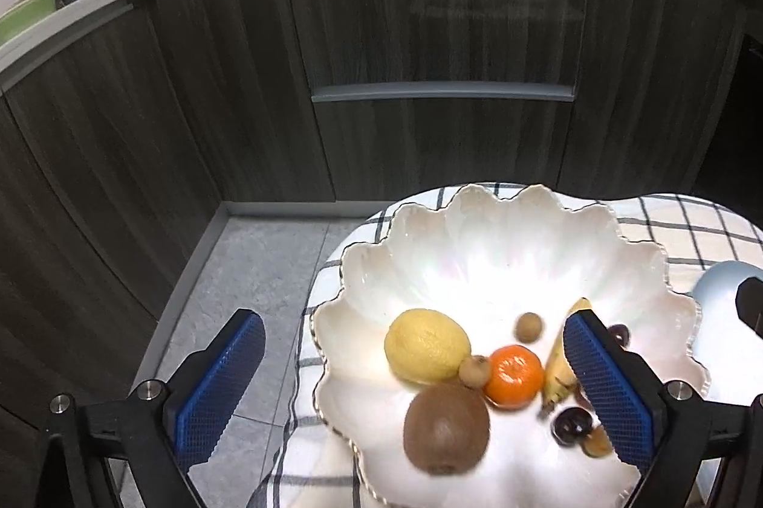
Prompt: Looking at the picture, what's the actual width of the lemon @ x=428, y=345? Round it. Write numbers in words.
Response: six centimetres

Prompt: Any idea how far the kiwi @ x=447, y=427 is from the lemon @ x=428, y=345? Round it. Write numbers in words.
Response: six centimetres

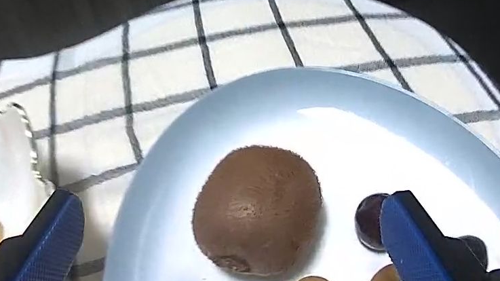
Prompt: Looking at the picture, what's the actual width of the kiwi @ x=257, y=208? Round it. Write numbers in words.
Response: six centimetres

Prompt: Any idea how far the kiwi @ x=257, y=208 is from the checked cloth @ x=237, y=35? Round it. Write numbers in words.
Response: eighteen centimetres

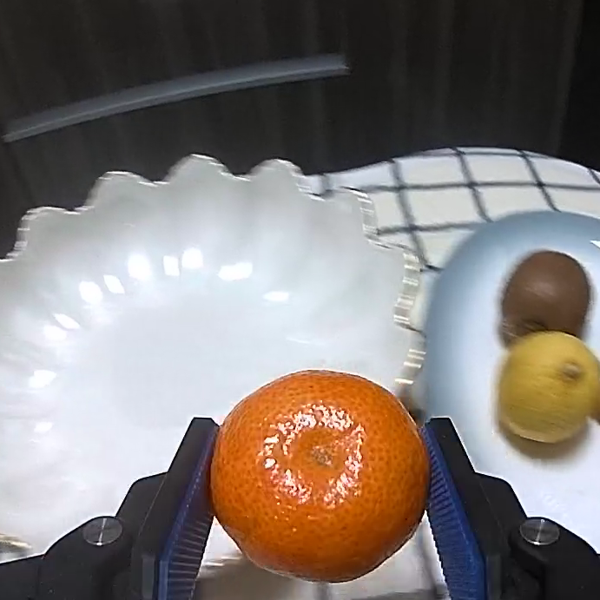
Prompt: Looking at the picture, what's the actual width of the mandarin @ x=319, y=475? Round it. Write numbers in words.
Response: four centimetres

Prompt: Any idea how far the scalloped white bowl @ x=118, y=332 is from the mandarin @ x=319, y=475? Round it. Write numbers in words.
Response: twenty-nine centimetres

